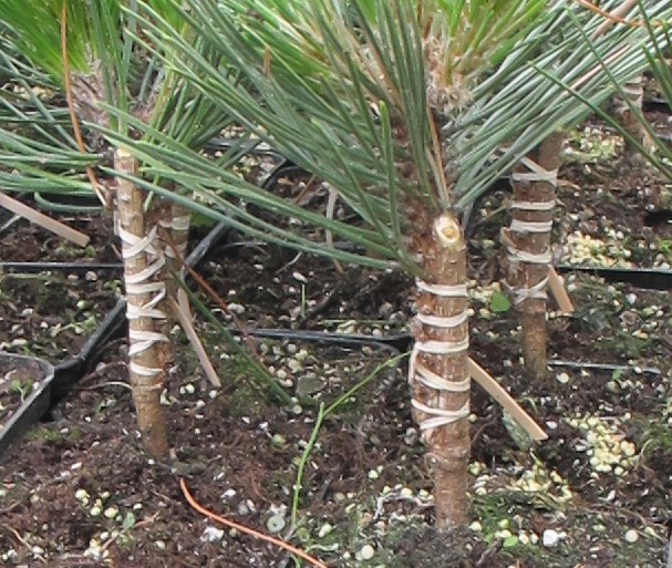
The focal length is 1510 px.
Give me the range from the camera to the cut stub on trunk located at <444, 367>. ~40.6 centimeters
Give your best guess for how wide the cut stub on trunk located at <444, 367> is. ~1.6 centimeters
What's the physical length of the cut stub on trunk located at <444, 367>? ~8.3 centimeters
